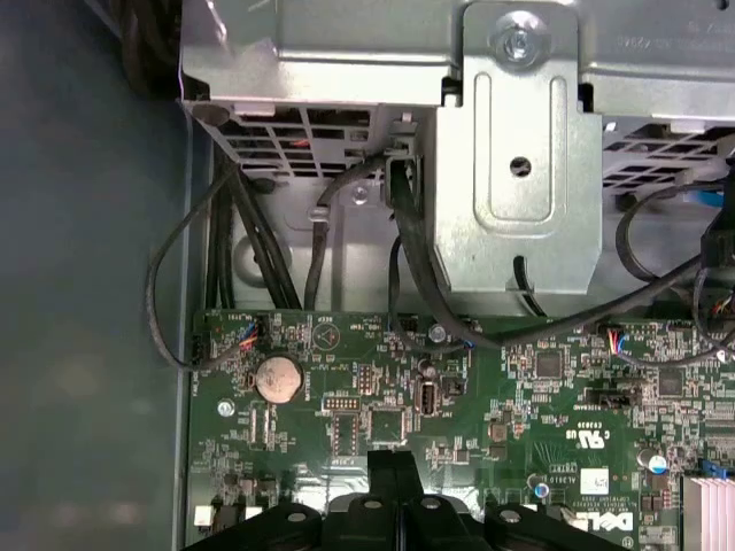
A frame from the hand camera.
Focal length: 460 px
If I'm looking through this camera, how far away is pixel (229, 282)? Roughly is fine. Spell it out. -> Twenty-two centimetres
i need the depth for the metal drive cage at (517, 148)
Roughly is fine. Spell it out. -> Thirteen centimetres
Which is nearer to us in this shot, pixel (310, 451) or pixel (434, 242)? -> Pixel (434, 242)
